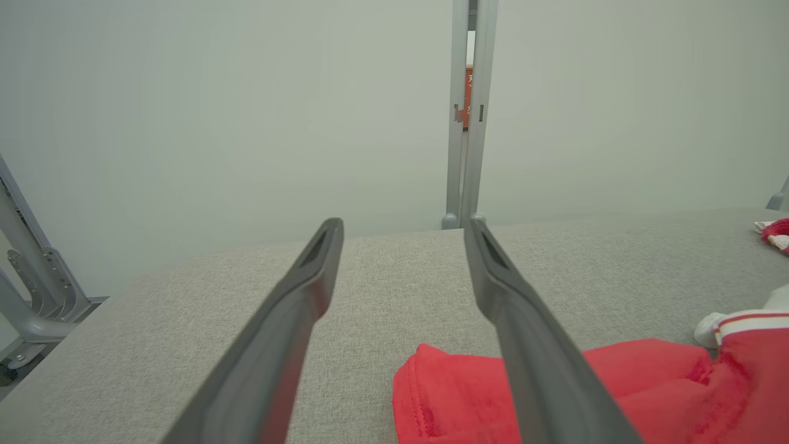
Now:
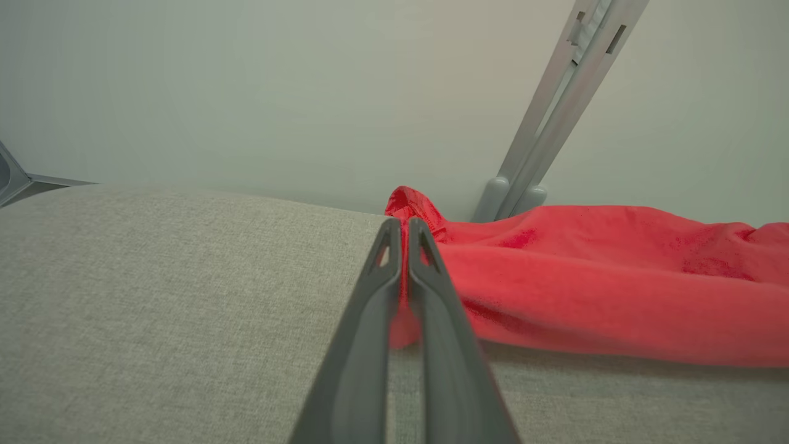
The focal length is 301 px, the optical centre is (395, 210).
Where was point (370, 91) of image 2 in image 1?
[345, 178]
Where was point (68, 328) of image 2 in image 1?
[217, 298]
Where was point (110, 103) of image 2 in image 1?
[166, 227]
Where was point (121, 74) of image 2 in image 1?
[176, 205]
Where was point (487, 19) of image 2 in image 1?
[404, 122]
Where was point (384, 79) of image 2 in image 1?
[353, 169]
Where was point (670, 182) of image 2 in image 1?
[564, 187]
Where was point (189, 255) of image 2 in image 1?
[266, 265]
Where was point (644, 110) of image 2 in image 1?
[519, 146]
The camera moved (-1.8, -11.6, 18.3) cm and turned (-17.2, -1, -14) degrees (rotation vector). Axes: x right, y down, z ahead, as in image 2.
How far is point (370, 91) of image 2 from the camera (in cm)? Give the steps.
Same point in image 1: (345, 178)
Lens distortion: small
Without the rotation = (345, 178) rotated by (17.2, 1, 14) degrees = (368, 70)
Parallax in y = 70 - 91 = -21 px
Pixels from centre = 70 - 210 = -140 px
Depth = (focal length * move down - pixels from centre * move ahead) / parallax = (301 * (-11.6) - (-140) * 18.3) / (-21) = (-3491.6 - (-2562)) / (-21) = -929.6 / (-21) = 44.3 cm
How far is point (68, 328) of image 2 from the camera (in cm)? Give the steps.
Same point in image 1: (217, 298)
Lens distortion: too large to triangulate
Depth: about 15.1 cm
